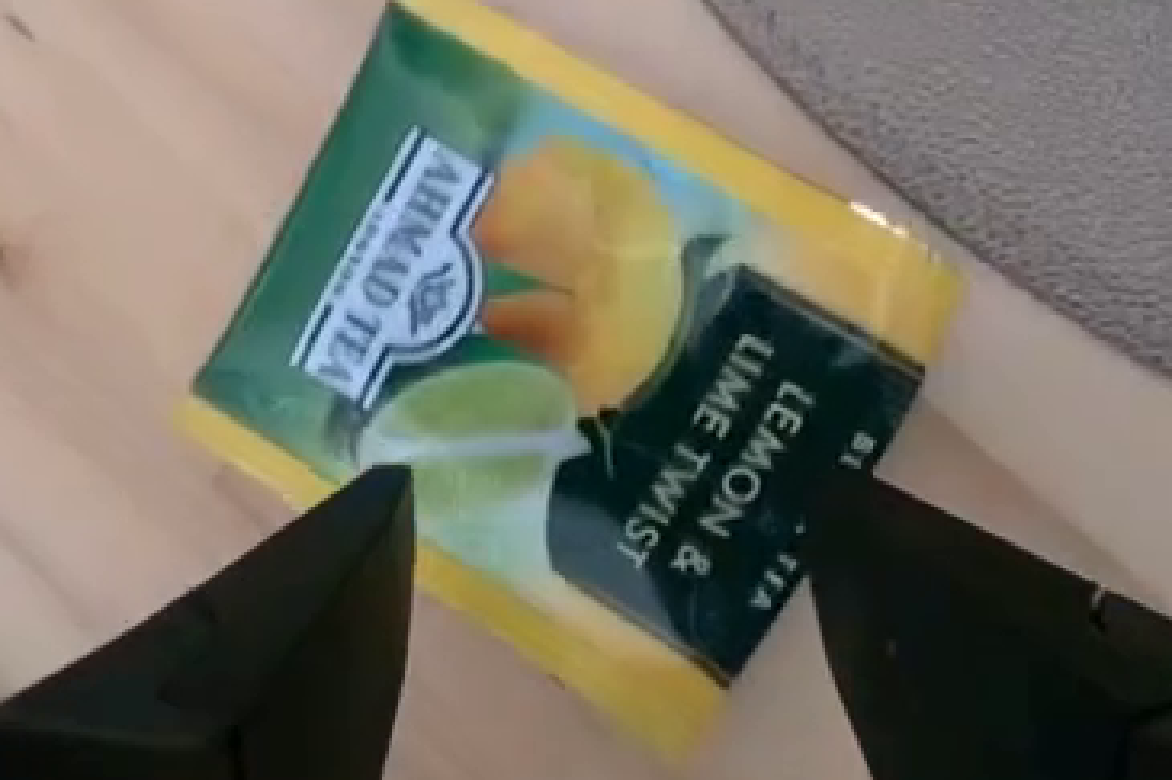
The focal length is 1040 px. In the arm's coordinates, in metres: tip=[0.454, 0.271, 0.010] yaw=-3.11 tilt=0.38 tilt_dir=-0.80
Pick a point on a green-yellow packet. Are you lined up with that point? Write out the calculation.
Green-yellow packet: pixel (563, 351)
Going straight down, the gripper lands at: (637, 492)
Offset right in the picture ~ -0.009 m
Offset up in the picture ~ 0.016 m
Picture right, in the arm's axes = (cos(yaw), sin(yaw)) = (cos(-3.11), sin(-3.11)) = (-1.000, -0.032)
Picture up, in the arm's axes = (-sin(yaw), cos(yaw)) = (0.032, -1.000)
Move = offset right * picture right + offset up * picture up = -0.009 * (-1.000, -0.032) + 0.016 * (0.032, -1.000) = (0.010, -0.016) m
Goal = tip + move = (0.454, 0.271) + (0.010, -0.016) = (0.464, 0.255) m
Length of the move = sqrt(0.010**2 + (-0.016)**2) = 0.019 m
Lined up (within 0.02 m)? 0.019 < 0.02, so yes
